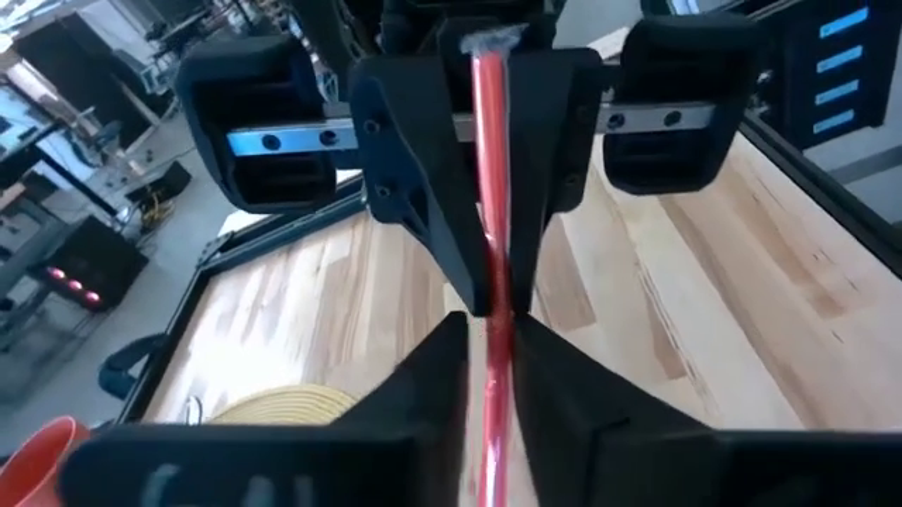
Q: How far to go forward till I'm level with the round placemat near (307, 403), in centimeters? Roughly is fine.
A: 27cm
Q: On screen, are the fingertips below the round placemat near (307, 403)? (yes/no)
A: no
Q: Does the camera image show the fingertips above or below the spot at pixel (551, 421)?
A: above
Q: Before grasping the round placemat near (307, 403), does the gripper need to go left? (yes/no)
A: yes
